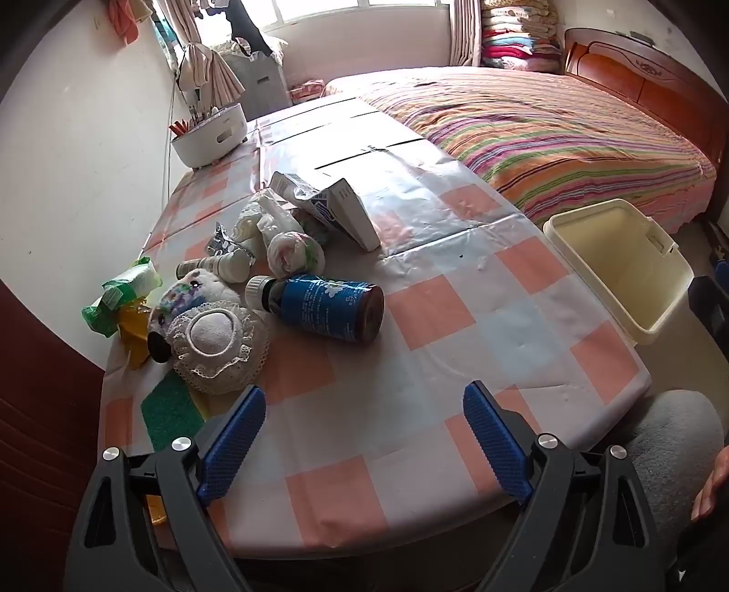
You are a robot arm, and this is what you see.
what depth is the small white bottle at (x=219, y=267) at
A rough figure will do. 0.25 metres
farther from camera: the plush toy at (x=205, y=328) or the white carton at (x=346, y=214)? The white carton
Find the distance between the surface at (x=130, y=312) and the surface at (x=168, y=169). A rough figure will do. 1.02 metres
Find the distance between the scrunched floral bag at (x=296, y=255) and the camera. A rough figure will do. 0.21 metres
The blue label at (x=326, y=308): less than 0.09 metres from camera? No
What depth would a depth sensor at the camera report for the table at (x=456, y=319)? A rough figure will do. 0.21 metres
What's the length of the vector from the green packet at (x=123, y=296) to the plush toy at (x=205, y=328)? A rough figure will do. 0.13 metres
